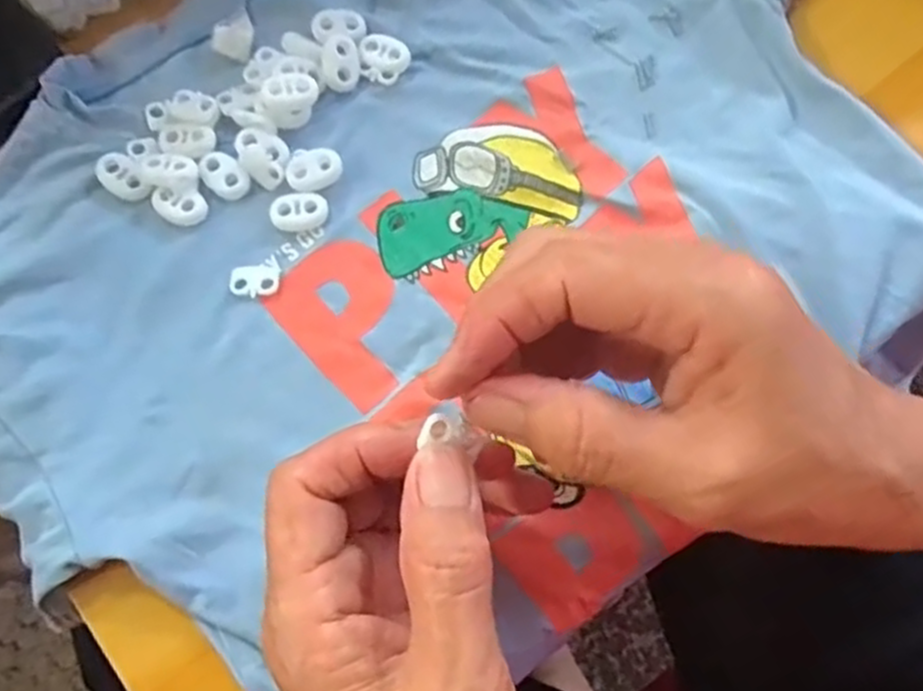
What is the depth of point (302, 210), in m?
0.295
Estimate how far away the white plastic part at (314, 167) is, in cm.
29.9
